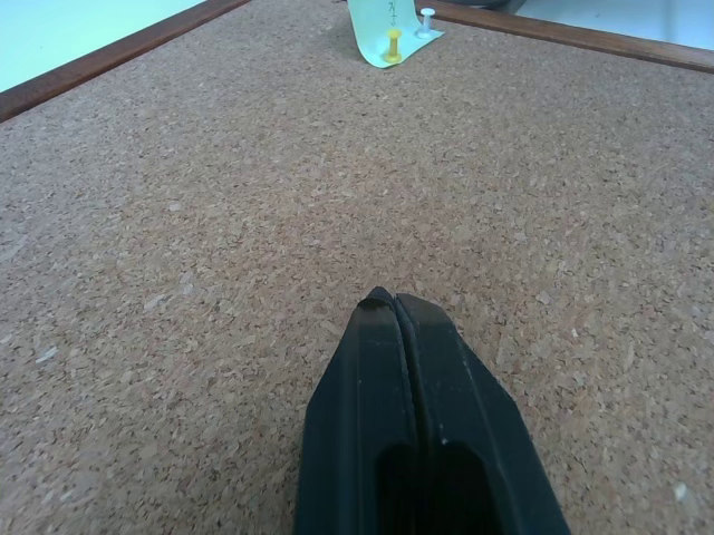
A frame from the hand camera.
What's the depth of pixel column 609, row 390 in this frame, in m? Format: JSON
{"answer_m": 0.096}
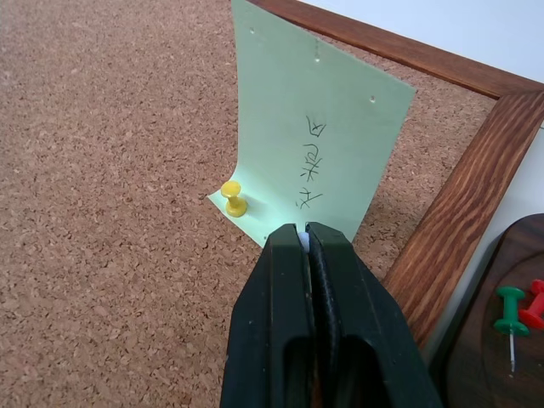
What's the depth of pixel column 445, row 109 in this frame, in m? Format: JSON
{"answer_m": 0.145}
